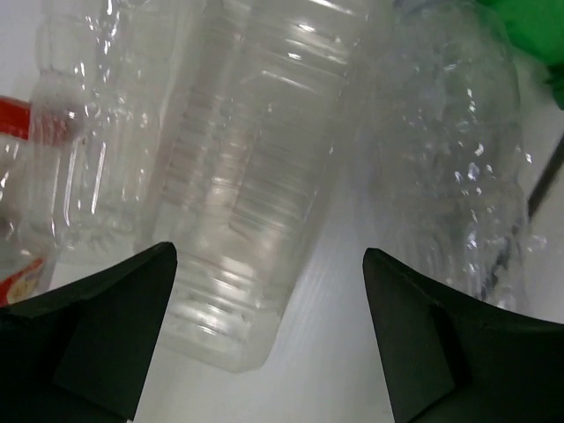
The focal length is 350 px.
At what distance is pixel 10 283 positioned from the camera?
8.89 inches

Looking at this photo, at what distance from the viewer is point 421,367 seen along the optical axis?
0.284ft

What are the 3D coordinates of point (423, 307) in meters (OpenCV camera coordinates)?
(0.035, 0.023, 0.086)

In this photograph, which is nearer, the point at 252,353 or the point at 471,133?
the point at 471,133

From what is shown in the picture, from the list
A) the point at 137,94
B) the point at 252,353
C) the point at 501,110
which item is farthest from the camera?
the point at 252,353

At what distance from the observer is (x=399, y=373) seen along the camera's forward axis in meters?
0.102

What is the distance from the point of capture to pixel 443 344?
7.5 cm

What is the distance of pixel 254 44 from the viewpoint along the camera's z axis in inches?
8.15

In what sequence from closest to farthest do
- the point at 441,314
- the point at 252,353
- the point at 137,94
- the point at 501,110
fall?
the point at 441,314 < the point at 501,110 < the point at 137,94 < the point at 252,353

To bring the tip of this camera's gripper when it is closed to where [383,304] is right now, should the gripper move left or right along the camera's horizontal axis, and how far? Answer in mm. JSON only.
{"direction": "right", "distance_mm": 41}

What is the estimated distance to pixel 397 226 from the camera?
21.6cm

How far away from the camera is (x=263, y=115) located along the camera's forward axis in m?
0.214

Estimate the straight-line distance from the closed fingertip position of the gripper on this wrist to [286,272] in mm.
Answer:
84

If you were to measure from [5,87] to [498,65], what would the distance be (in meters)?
0.310

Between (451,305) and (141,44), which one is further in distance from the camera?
(141,44)

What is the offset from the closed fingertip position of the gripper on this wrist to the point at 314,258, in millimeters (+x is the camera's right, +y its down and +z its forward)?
(27, 12, 77)

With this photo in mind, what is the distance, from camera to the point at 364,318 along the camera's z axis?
0.229 meters

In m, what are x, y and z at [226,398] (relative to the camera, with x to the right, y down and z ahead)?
(-0.041, 0.136, 0.254)

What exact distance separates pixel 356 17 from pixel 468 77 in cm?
7.3

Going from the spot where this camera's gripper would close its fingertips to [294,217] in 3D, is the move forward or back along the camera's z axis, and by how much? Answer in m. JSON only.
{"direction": "forward", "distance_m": 0.073}

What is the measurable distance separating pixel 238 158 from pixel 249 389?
16.5cm

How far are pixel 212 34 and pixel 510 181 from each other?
0.653 ft

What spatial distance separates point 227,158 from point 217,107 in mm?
32

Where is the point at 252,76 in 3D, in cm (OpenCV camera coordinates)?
(-1.8, -8.5, 21.1)

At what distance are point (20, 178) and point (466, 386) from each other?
28.2 cm

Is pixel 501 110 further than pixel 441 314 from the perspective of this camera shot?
Yes

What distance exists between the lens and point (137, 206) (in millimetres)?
234
